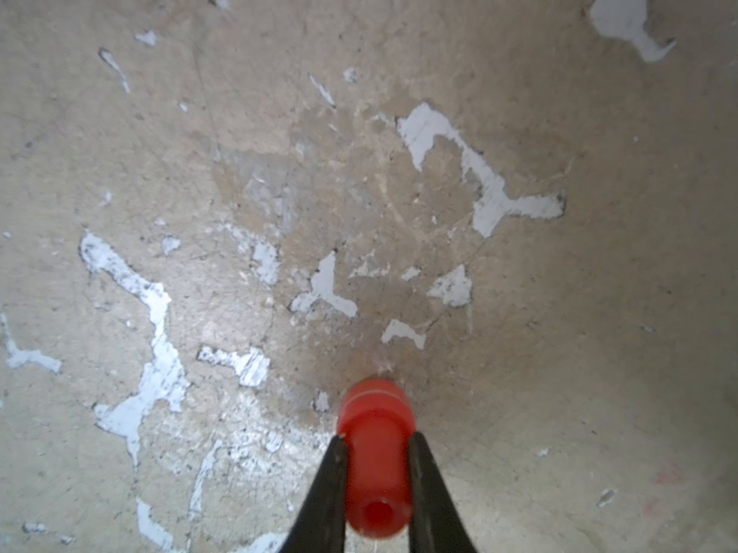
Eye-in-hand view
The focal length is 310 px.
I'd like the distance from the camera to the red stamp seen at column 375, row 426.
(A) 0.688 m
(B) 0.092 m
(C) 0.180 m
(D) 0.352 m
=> (B) 0.092 m
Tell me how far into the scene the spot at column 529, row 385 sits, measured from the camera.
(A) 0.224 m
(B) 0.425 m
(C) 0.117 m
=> (C) 0.117 m
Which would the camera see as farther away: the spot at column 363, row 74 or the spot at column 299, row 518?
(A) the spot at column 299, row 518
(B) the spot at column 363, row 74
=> (B) the spot at column 363, row 74
